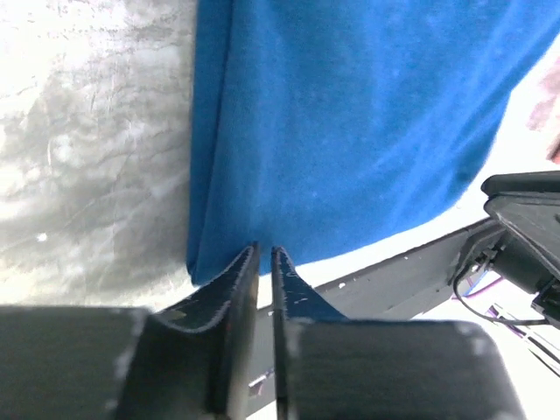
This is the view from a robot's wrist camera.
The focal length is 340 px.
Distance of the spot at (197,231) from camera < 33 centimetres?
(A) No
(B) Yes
B
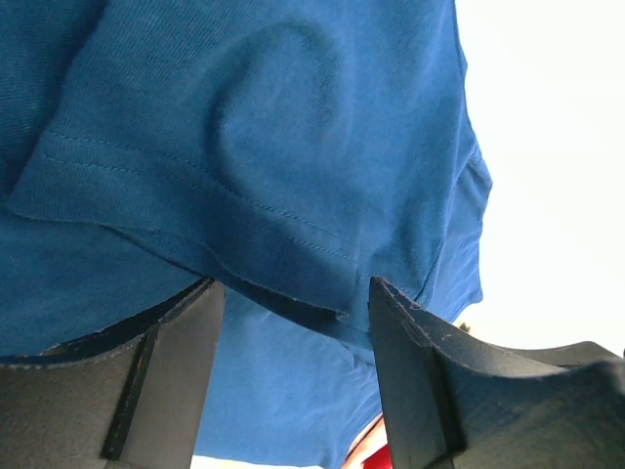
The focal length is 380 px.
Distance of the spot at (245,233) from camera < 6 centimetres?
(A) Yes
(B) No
B
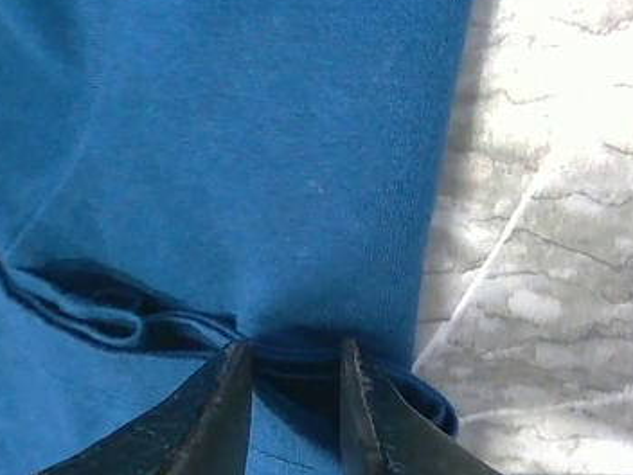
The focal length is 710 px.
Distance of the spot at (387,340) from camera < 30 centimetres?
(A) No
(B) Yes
B
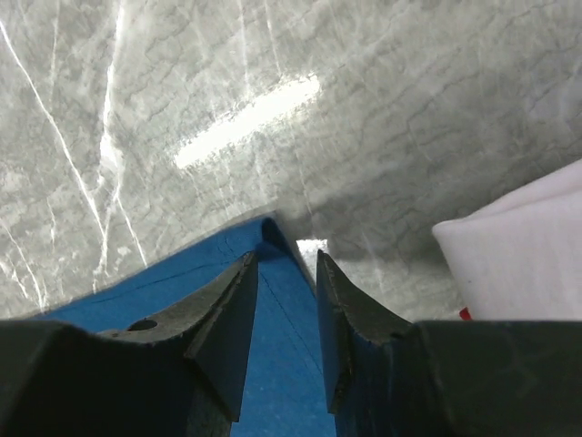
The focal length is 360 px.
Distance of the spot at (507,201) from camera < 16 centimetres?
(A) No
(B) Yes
B
